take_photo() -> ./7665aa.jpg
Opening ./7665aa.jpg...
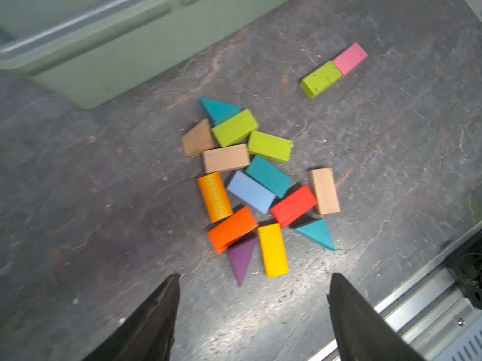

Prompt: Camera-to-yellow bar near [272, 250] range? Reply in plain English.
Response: Around 10.1 inches.

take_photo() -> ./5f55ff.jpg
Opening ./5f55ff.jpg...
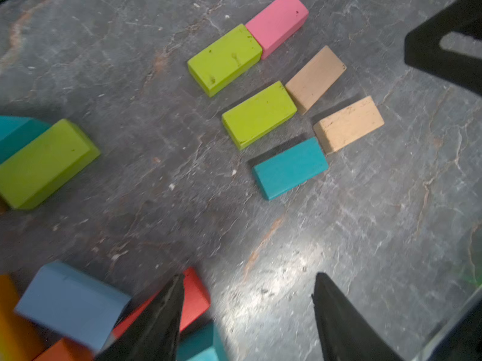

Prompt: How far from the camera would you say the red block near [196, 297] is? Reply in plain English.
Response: That's 5.8 inches.

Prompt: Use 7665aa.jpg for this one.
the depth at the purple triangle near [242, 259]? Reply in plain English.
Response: 9.5 inches, roughly.

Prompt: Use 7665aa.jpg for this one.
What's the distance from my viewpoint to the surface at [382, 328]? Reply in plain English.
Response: It's 2.5 inches away.

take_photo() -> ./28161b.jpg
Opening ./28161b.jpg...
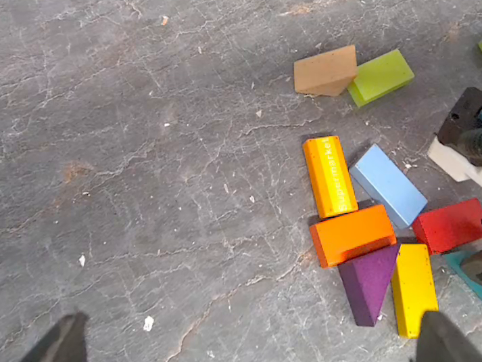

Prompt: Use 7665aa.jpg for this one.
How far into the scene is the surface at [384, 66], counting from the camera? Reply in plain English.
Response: 13.0 inches from the camera.

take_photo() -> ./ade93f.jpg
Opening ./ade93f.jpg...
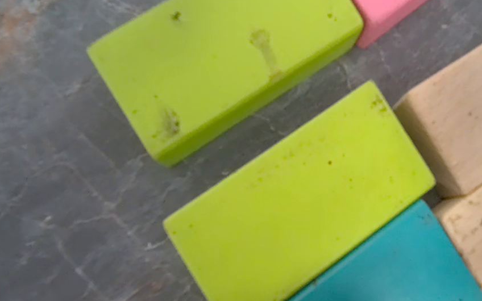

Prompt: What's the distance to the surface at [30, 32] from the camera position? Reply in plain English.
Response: About 4.5 inches.

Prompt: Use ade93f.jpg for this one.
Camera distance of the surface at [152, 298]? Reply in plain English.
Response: Looks like 4.0 inches.

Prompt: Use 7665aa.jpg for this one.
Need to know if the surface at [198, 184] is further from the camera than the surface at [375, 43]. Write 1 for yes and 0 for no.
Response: 0

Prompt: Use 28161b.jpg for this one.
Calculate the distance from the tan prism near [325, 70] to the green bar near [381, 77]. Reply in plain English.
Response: Looks like 2.1 inches.

